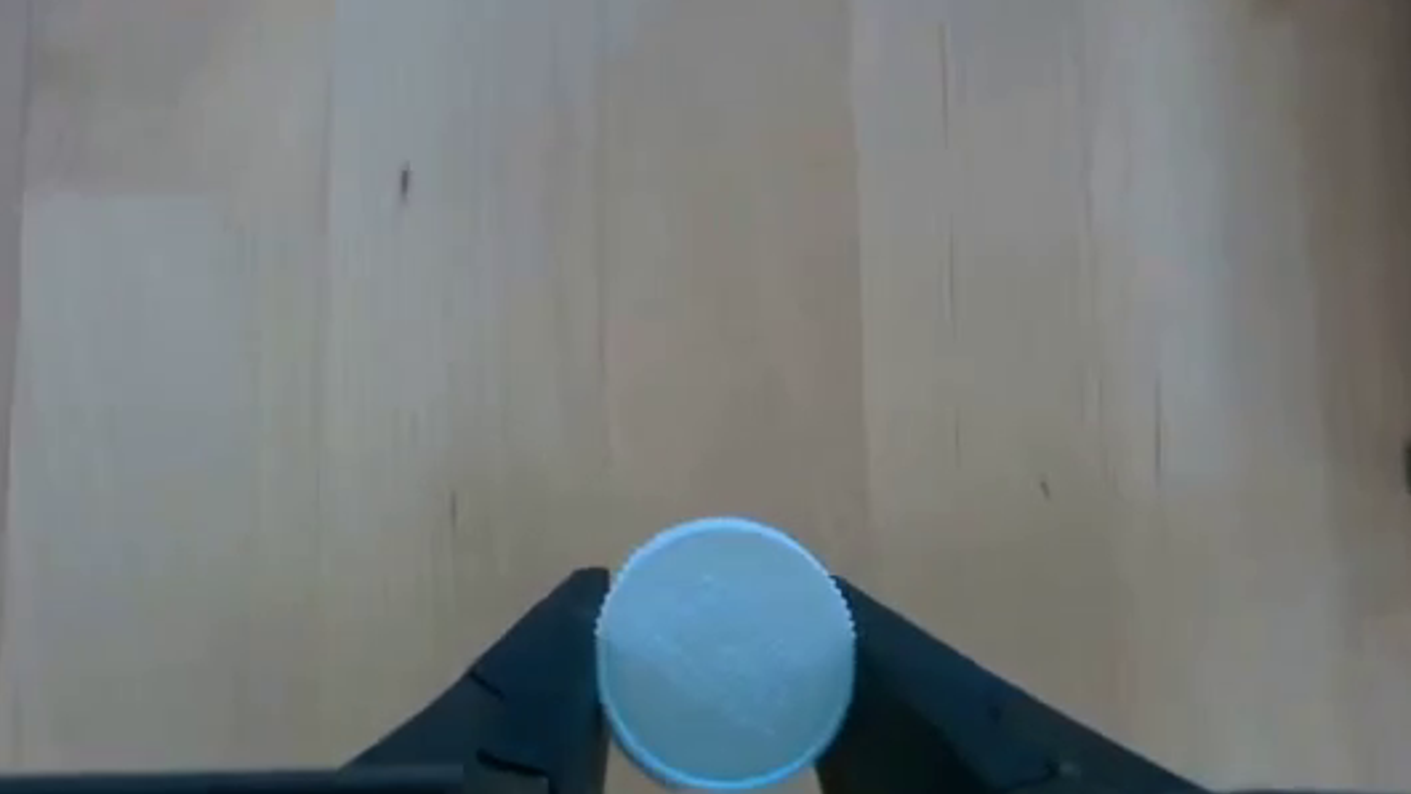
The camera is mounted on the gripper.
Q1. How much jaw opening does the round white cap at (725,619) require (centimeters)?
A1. about 2.5 cm

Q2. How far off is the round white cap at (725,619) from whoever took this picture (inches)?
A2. about 3.4 in

